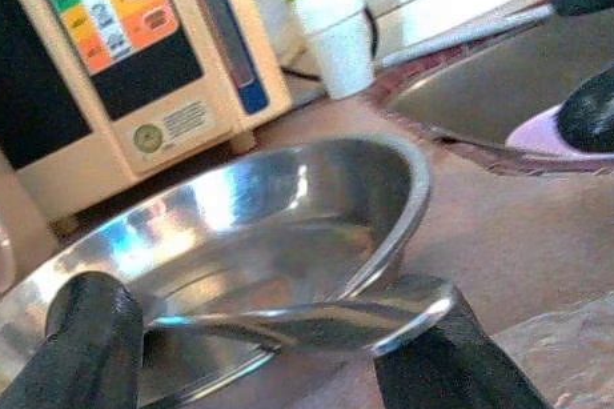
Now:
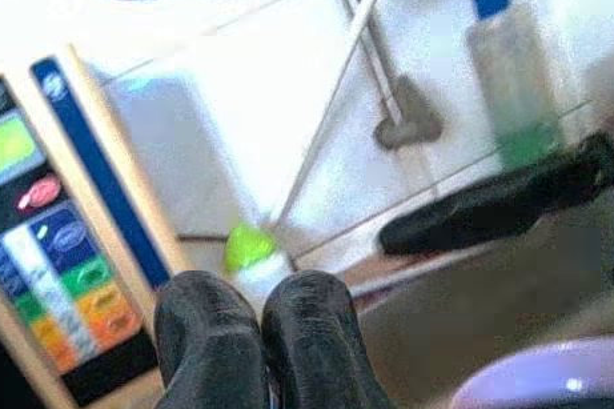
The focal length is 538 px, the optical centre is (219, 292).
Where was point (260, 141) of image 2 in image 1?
out of view
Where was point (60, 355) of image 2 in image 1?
[92, 52]
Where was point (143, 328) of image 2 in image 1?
[181, 29]
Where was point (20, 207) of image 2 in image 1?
out of view
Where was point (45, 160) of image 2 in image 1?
out of view
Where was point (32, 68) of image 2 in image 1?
out of view
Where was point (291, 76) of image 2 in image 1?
out of view
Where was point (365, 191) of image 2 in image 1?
out of view
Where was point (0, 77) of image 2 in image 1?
out of view
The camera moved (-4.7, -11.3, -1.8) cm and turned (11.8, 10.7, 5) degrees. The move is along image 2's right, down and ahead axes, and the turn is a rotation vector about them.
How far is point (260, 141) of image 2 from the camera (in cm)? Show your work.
In image 1: out of view, so can't triangulate
Depth ≈ 52.5 cm
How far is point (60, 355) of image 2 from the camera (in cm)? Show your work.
In image 1: (92, 52)
Lens distortion: small
Corrected for the turn = (92, 52) rotated by (-11.8, -10.7, -5) degrees = (-24, 180)
Parallax in y = 180 - 355 = -175 px
Pixels from centre = 180 - 292 = -112 px
Depth = (focal length · move down - pixels from centre · move ahead) / parallax = (538 · (-11.3) - (-112) · (-1.8)) / (-175) = (-6079.4 - 201.6) / (-175) = -6281 / (-175) = 35.9 cm
